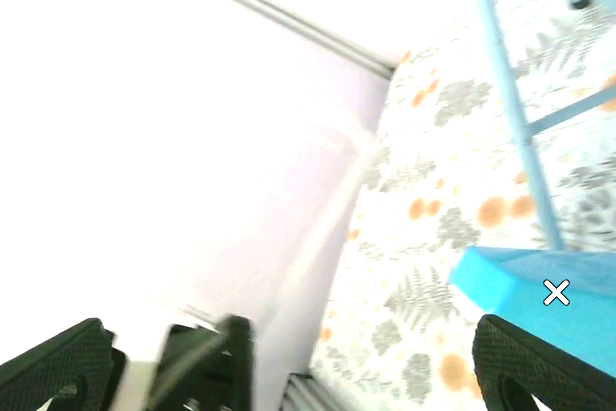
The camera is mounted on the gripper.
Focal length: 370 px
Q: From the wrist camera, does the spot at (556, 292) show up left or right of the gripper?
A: right
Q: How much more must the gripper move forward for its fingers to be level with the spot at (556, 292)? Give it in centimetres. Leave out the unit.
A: 7.5
